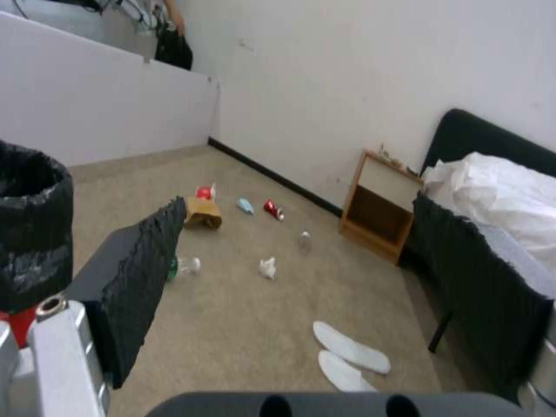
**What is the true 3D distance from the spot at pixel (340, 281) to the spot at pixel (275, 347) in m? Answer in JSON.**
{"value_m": 0.60}

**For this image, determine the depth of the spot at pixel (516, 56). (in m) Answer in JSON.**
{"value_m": 1.74}

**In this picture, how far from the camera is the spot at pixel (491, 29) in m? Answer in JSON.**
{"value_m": 1.75}

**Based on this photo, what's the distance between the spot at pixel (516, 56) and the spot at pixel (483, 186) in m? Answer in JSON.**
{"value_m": 1.06}

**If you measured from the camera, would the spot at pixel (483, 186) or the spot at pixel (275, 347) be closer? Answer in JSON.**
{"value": "spot at pixel (275, 347)"}

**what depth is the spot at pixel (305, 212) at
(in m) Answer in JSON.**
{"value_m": 1.95}

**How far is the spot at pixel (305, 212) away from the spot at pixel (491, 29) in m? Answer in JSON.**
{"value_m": 1.44}

